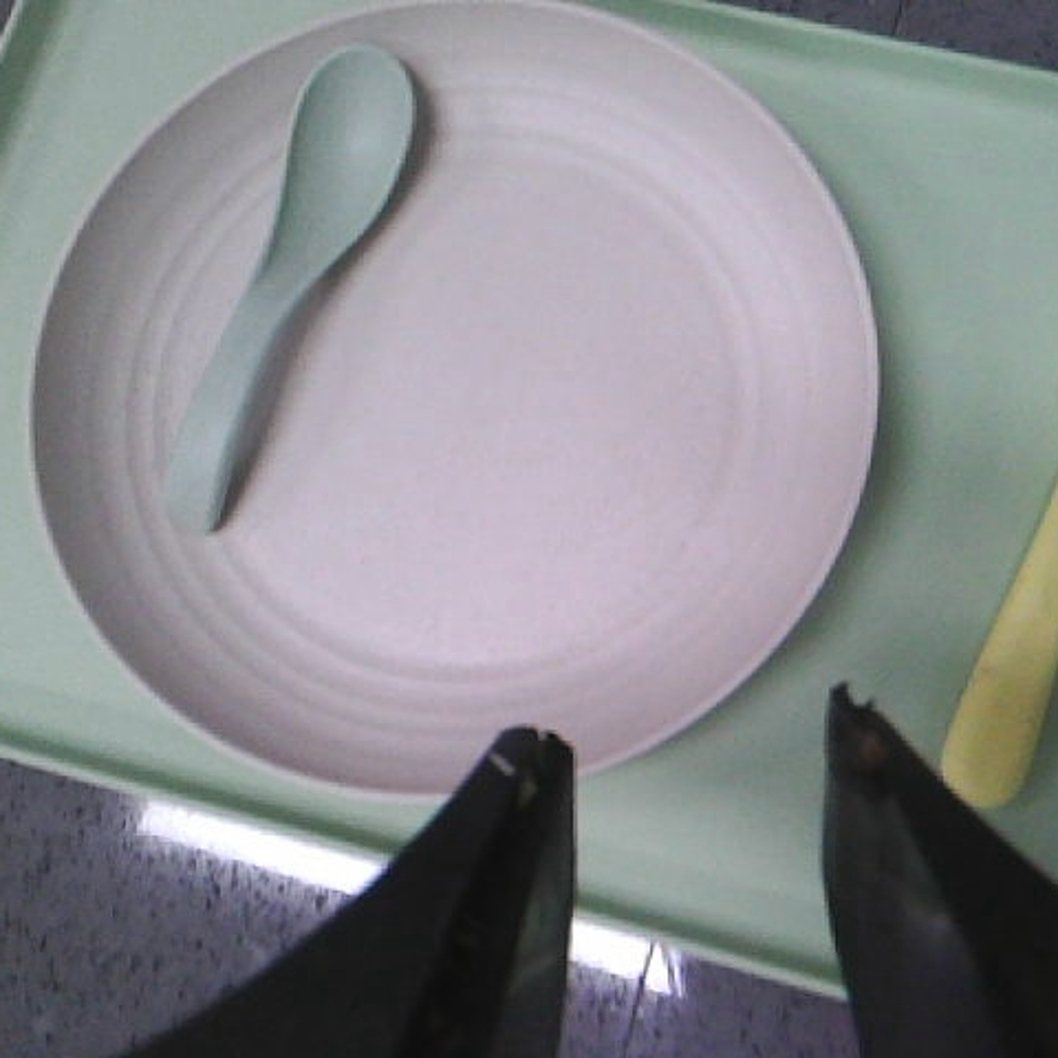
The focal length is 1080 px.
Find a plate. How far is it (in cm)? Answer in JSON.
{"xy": [552, 494], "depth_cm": 30.6}
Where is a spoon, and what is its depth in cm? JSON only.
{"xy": [355, 111], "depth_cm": 31.4}
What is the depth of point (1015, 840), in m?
0.286
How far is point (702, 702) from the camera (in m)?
0.269
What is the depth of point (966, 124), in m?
0.324
